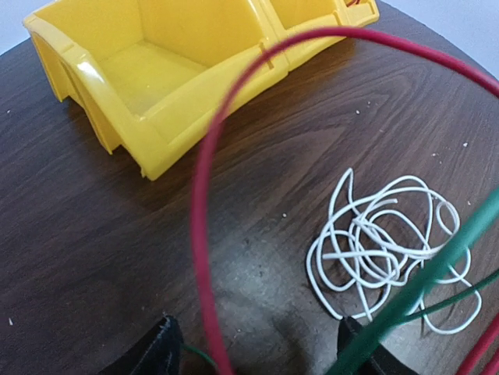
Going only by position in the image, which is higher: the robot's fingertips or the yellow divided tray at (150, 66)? In the image, the yellow divided tray at (150, 66) appears higher than the robot's fingertips.
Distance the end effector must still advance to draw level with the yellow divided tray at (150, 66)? It's 0.163 meters.
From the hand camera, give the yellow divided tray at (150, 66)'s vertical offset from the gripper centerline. The yellow divided tray at (150, 66) is 0.107 meters up.
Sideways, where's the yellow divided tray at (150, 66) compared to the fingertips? It comes to 0.095 meters left.
